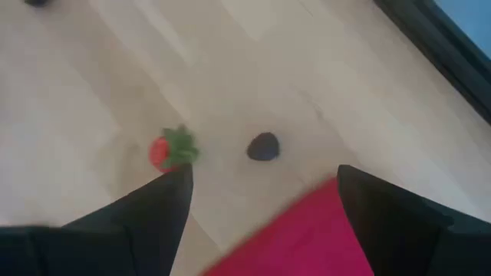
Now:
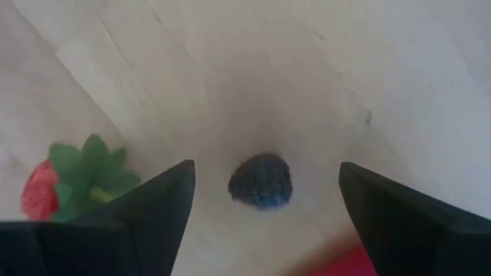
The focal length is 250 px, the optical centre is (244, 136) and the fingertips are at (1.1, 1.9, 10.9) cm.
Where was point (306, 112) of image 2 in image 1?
[286, 111]
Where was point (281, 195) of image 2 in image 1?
[273, 151]
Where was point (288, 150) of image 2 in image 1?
[276, 130]
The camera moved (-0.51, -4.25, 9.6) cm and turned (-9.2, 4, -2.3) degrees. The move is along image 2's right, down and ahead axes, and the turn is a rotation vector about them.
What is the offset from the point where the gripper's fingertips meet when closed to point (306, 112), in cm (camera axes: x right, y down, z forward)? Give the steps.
In image 1: (286, 111)
Lens distortion: small
Without the rotation = (286, 111) rotated by (9.2, -4, 2.3) degrees = (271, 71)
Parallax in y = 71 - 112 = -41 px
Pixels from centre = 71 - 136 = -65 px
Depth = (focal length * move down - pixels from centre * move ahead) / parallax = (250 * (-4.25) - (-65) * 9.6) / (-41) = (-1062.5 - (-624)) / (-41) = -438.5 / (-41) = 10.7 cm
Right of the camera = (x - centre x) * depth / focal length = (306 - 244) * 10.7 / 250 = 2.7 cm
Down from the camera = (y - centre y) * depth / focal length = (112 - 136) * 10.7 / 250 = -1.0 cm
From the fingertips = (right, down, depth) - fingertips = (2.7, -1.0, 10.7) - (1.1, 1.9, 10.9) = (1.6, -2.9, -0.2) cm
Between the fingers? no
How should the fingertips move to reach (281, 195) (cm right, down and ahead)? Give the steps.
In image 1: (273, 151)
Lens distortion: small
Without the rotation = (273, 151) rotated by (9.2, -4, 2.3) degrees = (256, 112)
Parallax in y = 112 - 195 = -83 px
Pixels from centre = 112 - 136 = -24 px
Depth = (focal length * move down - pixels from centre * move ahead) / parallax = (250 * (-4.25) - (-24) * 9.6) / (-83) = (-1062.5 - (-230.4)) / (-83) = -832.1 / (-83) = 10.0 cm
Right of the camera = (x - centre x) * depth / focal length = (281 - 244) * 10.0 / 250 = 1.5 cm
Down from the camera = (y - centre y) * depth / focal length = (195 - 136) * 10.0 / 250 = 2.4 cm
From the fingertips = (right, down, depth) - fingertips = (1.5, 2.4, 10.0) - (1.1, 1.9, 10.9) = (0.4, 0.5, -0.9) cm
Between the fingers? yes
